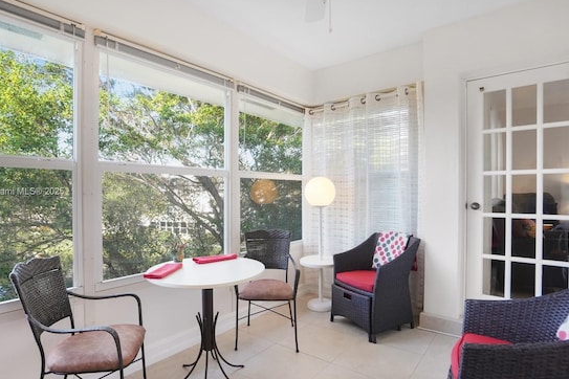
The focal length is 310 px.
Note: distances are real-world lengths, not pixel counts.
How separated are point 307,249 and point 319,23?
249 cm

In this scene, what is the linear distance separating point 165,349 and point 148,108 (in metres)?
1.86

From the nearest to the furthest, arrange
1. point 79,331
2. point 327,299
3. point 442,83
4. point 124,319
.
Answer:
point 79,331 → point 124,319 → point 442,83 → point 327,299

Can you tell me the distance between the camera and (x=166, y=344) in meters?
2.31

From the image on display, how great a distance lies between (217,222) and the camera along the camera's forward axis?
2844mm

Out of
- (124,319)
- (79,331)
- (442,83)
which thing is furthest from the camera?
(442,83)

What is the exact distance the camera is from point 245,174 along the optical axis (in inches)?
123

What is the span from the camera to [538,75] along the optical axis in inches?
102

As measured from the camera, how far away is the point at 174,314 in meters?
2.40

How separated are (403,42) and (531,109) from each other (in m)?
1.28

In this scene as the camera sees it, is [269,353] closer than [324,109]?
Yes

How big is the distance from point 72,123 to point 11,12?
639 millimetres

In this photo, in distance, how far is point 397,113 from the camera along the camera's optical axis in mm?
3222

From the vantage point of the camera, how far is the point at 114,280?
205cm

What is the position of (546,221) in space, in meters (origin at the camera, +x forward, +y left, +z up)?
(2.56, -2.07, -0.25)

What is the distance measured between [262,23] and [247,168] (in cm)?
135

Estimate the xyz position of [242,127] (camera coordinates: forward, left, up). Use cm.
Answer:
(314, 44, 64)

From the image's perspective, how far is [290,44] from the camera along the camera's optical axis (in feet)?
10.4

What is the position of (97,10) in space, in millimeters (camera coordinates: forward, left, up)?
(1918, 1203, 1149)

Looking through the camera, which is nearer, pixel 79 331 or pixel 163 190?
pixel 79 331

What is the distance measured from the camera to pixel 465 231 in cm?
287

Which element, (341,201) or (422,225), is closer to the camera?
(422,225)

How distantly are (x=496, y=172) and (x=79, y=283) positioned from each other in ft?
10.9
